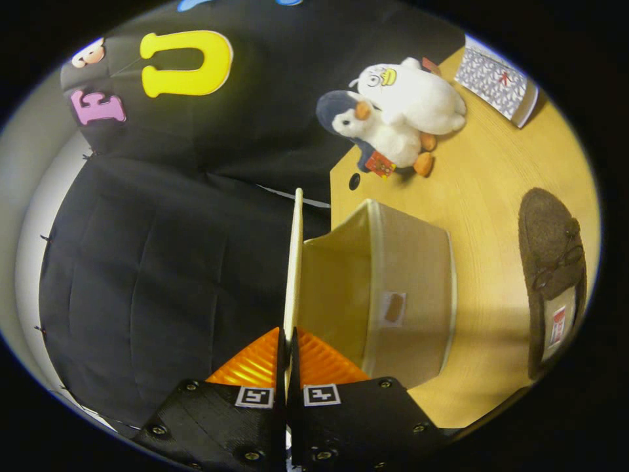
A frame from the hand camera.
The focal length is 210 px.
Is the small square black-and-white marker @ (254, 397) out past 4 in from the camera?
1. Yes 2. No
2
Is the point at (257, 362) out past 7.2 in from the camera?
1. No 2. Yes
1
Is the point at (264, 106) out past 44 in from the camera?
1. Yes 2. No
2
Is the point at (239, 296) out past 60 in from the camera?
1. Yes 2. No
2
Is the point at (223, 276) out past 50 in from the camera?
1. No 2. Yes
1
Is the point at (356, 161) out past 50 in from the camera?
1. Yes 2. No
2
